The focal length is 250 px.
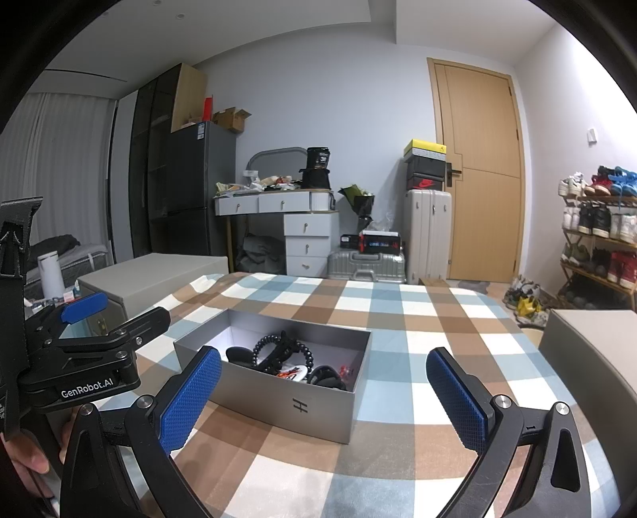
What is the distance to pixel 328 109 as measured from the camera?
1815 mm

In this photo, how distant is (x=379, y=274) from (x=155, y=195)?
2.245 meters

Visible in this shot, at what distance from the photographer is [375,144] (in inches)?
72.18

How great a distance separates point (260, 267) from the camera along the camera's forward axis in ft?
6.405

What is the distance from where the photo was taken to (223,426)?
0.182 m

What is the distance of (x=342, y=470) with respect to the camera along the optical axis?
0.479 feet

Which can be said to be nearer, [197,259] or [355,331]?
[355,331]

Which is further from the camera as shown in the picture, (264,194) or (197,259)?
(264,194)

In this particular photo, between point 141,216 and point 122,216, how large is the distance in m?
0.407

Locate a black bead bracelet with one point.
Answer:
(279, 347)

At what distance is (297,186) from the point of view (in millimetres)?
1772

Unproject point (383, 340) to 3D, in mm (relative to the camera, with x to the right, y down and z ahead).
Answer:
(84, 92, 339)

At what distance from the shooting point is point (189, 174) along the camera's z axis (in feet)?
5.675

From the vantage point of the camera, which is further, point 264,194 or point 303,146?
point 303,146

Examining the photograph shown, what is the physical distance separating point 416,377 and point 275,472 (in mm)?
186

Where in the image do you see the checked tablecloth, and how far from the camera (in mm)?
(398, 331), 364 mm

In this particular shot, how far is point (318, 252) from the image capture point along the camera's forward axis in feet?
5.707

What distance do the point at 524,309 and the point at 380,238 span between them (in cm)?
102.0

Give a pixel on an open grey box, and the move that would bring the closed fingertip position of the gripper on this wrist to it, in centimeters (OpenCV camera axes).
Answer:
(279, 403), offset (-3.8, 6.5, 4.9)

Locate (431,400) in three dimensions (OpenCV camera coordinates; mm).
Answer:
(111, 128, 216)
